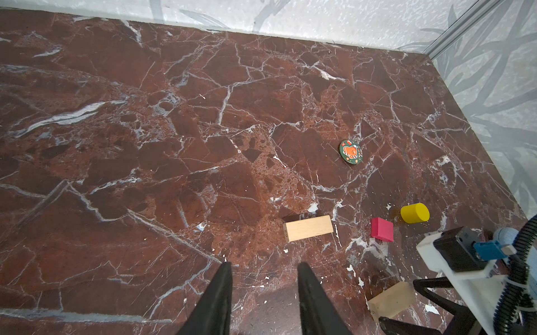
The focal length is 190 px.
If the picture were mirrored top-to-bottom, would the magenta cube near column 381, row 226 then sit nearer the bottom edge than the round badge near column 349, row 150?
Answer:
no
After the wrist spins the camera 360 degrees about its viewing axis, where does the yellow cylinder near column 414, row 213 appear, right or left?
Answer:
right
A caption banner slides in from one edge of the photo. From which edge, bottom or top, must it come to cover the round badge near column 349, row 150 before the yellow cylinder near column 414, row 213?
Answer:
top
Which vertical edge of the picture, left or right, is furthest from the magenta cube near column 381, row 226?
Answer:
left
